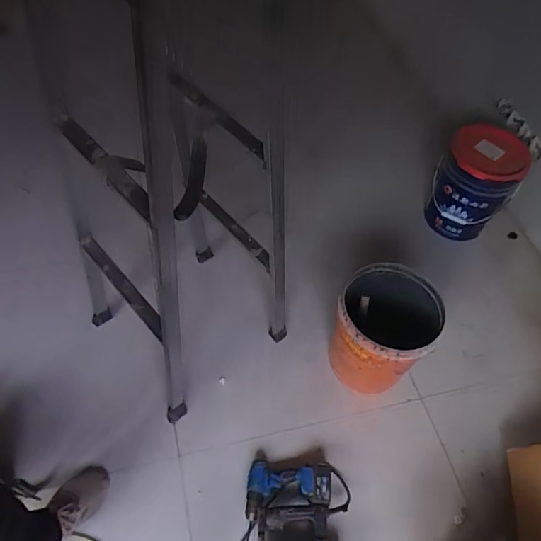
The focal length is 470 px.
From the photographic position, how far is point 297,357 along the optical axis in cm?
158.5

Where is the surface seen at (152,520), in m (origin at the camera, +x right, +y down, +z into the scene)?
(-0.324, 0.688, 1.293)

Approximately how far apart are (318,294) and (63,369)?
94.7 centimetres

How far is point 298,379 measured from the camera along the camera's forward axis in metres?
1.567

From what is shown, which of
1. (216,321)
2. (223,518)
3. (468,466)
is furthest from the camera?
(216,321)

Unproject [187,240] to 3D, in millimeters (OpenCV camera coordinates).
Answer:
(-314, -114, 1778)

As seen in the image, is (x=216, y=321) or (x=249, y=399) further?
(x=216, y=321)

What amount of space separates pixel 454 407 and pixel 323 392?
43.8 cm

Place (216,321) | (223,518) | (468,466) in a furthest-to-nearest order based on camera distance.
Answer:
(216,321)
(468,466)
(223,518)

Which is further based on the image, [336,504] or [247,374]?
[247,374]

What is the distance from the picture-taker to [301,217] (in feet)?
5.686

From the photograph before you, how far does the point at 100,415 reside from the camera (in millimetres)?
1428

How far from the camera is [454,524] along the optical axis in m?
1.354

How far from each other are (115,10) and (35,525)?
3.578 ft

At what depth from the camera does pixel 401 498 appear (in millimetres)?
1391

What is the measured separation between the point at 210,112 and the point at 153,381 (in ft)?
2.907

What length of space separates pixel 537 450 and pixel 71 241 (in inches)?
61.45

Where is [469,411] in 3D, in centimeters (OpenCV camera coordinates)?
(65.6, 46.4, 155.5)

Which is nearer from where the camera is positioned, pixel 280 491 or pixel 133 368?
pixel 280 491

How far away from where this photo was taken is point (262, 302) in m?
1.697

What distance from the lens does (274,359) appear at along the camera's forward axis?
5.282 feet

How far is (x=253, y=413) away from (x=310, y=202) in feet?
2.460

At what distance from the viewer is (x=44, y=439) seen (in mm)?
1342
